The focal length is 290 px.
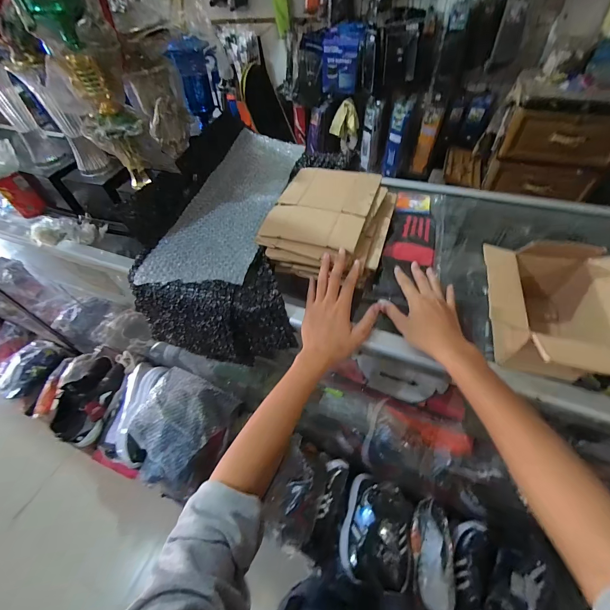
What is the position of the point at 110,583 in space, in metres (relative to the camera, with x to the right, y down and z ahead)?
(-0.983, 1.394, 1.509)

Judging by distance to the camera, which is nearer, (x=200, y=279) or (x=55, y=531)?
(x=200, y=279)

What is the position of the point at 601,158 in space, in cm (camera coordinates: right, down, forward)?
(117.8, -58.6, 118.0)

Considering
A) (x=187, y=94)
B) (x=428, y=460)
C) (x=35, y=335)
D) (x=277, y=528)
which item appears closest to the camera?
(x=187, y=94)

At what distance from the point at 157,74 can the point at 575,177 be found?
1.614 metres

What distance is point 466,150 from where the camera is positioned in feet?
5.513

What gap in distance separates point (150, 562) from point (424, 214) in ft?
6.948

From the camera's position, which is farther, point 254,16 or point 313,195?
point 254,16

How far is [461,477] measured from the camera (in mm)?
973

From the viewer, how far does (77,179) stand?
1.904 ft

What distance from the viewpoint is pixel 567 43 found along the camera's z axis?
1.219 metres

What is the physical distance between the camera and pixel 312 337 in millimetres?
412

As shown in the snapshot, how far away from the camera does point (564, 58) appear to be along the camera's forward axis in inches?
48.67

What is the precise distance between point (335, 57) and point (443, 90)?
1.884ft

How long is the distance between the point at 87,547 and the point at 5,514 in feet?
1.398

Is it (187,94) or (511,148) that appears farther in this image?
(511,148)

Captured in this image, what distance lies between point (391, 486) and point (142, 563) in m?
1.506

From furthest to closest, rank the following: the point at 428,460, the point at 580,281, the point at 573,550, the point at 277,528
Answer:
the point at 428,460, the point at 277,528, the point at 580,281, the point at 573,550

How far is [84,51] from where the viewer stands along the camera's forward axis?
1.224 feet

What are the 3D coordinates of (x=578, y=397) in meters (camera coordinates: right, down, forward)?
(0.320, 0.107, 0.357)

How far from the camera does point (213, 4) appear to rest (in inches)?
62.31

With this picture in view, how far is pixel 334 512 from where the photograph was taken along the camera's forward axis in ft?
3.161

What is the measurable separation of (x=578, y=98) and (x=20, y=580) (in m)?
3.014
